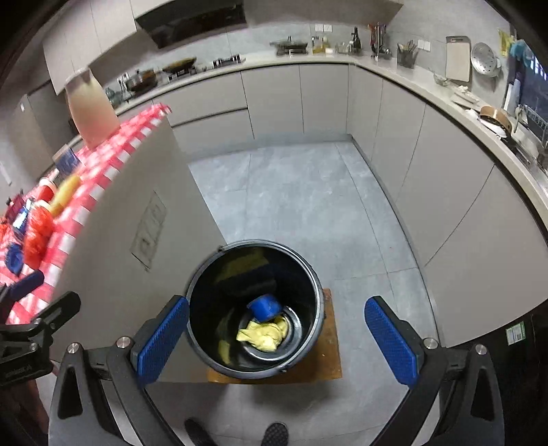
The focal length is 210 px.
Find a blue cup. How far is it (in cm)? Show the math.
Location: (265, 307)
Edge pixels: (258, 297), (272, 319)
Span in the image = sqrt((272 - 258)^2 + (319 - 297)^2) = 26 px
Physical span ≈ 6.4 cm
Distance = focal length * physical span / span in the image = 210 * 6.4 / 26 = 51.7 cm
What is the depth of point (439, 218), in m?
0.73
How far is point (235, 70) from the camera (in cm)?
120.1
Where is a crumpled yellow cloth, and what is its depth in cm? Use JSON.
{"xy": [264, 335], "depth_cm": 47.8}
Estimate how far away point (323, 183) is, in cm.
144.6
